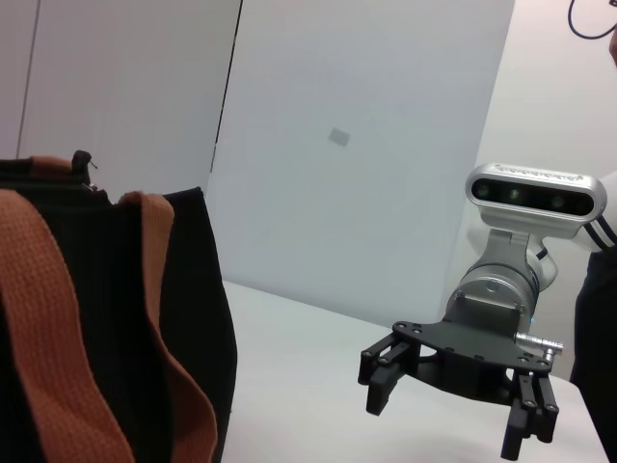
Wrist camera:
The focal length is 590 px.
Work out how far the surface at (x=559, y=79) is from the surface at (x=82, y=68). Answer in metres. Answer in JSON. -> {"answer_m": 1.710}
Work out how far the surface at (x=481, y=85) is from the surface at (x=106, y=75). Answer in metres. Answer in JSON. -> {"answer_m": 0.527}
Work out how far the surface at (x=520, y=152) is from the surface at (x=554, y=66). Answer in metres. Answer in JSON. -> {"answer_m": 0.295}
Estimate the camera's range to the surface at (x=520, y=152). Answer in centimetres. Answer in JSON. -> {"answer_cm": 198.9}
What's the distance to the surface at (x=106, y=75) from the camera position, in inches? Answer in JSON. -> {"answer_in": 27.1}
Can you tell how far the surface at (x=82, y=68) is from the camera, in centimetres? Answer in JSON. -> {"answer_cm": 65.1}
